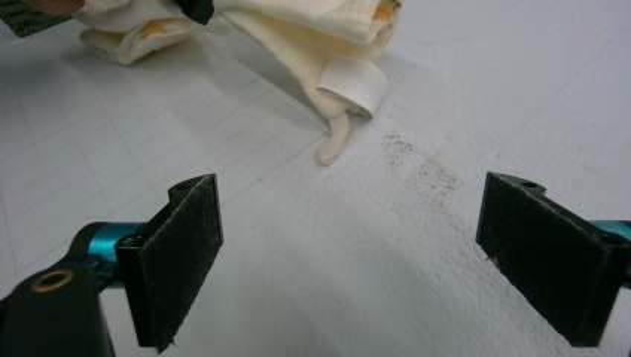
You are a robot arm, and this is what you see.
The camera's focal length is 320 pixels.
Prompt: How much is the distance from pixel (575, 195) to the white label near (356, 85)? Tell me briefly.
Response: Somewhere around 11.9 centimeters.

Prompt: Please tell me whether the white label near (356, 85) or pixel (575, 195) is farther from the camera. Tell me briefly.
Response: The farther one is the white label near (356, 85).

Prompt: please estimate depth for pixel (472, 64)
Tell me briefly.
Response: Close to 21.3 centimeters.

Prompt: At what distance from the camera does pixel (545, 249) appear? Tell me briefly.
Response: The camera is 7.3 centimeters from pixel (545, 249).

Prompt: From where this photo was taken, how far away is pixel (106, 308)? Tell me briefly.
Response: Around 14.0 centimeters.

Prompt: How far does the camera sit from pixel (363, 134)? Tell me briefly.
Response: About 18.8 centimeters from the camera.

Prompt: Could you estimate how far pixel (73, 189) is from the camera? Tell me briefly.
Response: Close to 18.9 centimeters.

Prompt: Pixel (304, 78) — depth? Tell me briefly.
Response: Estimated at 18.7 centimeters.

